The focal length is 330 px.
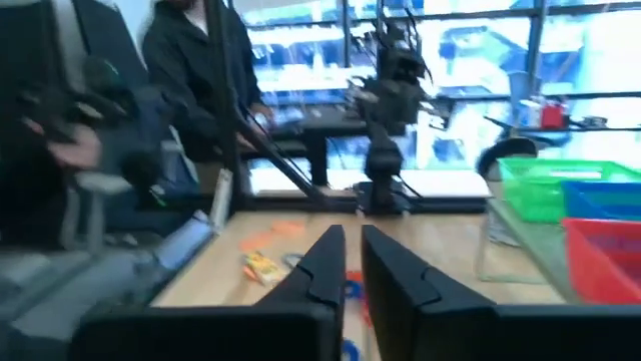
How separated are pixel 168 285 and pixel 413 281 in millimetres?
558

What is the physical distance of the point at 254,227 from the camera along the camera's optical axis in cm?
72.3

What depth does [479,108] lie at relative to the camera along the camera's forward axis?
3.139 meters

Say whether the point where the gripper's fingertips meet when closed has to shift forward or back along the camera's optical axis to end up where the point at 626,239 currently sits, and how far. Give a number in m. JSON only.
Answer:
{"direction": "forward", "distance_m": 0.156}

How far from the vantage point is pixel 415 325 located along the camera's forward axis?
0.061 metres

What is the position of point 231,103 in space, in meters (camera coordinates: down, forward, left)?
(-0.172, 0.731, 0.218)

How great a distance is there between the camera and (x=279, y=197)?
2.745ft

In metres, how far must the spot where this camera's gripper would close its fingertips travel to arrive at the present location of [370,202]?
0.699

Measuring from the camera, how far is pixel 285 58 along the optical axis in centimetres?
317.8

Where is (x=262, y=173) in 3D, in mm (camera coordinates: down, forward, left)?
(-17, 986, 198)

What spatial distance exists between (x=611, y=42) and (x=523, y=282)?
11.233 ft

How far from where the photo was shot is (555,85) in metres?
2.951

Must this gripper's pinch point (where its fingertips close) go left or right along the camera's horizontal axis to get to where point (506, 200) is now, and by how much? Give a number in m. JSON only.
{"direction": "right", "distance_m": 0.252}

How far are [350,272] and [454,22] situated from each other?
10.478 ft

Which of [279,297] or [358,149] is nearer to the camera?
[279,297]

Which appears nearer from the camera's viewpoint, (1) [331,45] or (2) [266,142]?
(2) [266,142]

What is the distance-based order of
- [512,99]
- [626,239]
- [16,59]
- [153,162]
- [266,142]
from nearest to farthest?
[626,239], [266,142], [153,162], [16,59], [512,99]

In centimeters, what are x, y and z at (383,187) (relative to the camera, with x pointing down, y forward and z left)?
(1.7, 77.4, -13.2)

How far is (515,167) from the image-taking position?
1.541ft

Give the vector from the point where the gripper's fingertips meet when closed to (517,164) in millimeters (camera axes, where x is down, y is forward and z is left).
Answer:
(-40, 362, -267)

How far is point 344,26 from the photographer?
313.1 cm

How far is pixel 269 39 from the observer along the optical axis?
10.404 ft

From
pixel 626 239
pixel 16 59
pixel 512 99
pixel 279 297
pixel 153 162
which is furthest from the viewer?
pixel 512 99

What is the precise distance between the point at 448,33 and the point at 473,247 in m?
3.013

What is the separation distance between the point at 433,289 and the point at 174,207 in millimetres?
869

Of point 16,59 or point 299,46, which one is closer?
point 16,59

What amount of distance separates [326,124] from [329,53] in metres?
2.212
